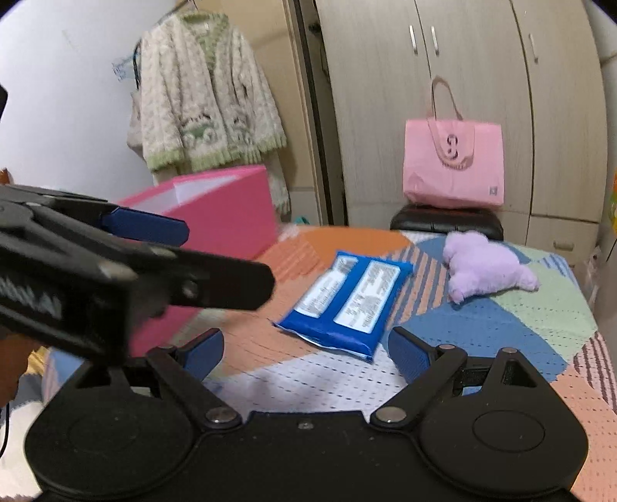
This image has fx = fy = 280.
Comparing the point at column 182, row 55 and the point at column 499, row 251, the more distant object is the point at column 182, row 55.
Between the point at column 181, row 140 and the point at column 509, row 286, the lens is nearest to the point at column 509, row 286.
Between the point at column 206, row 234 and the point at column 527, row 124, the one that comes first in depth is the point at column 206, row 234.
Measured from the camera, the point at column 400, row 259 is 32.7 centimeters away.
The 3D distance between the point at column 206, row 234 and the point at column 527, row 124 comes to 100.4 centimeters.
